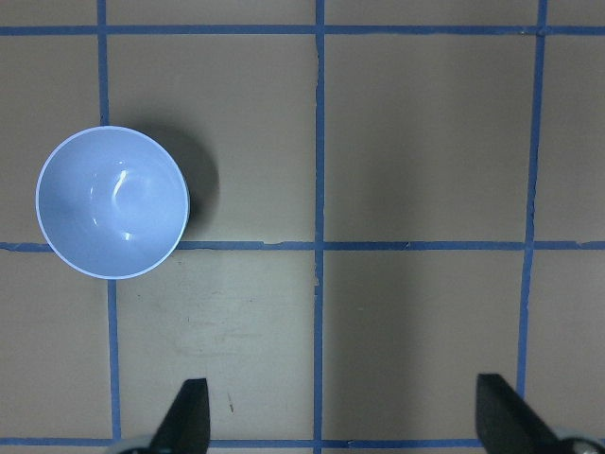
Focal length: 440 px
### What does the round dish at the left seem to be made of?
Probably plastic

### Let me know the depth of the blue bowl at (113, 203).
483 millimeters

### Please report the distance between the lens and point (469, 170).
497 millimeters

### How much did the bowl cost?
Can't tell from the photo

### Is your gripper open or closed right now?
My gripper is open, with its two fingers spread well apart.

